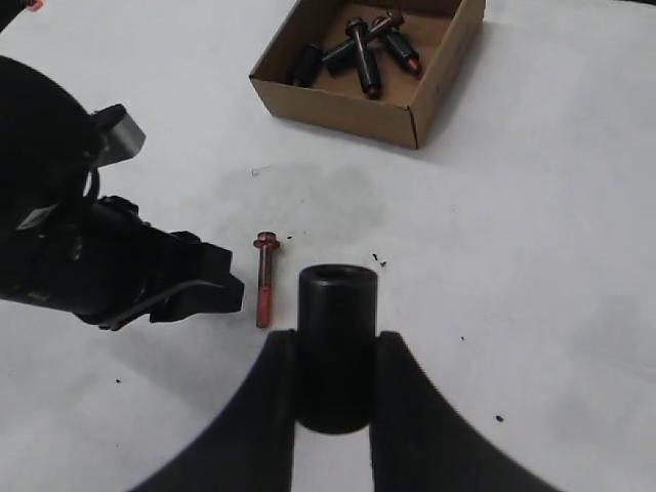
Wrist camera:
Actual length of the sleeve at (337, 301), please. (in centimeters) 3.5 cm
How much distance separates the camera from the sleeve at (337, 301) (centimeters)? 10.4 cm
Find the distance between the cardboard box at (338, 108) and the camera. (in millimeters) 412 mm
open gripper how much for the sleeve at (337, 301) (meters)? 0.016 m
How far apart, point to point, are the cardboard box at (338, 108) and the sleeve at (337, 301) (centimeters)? 32.8 cm
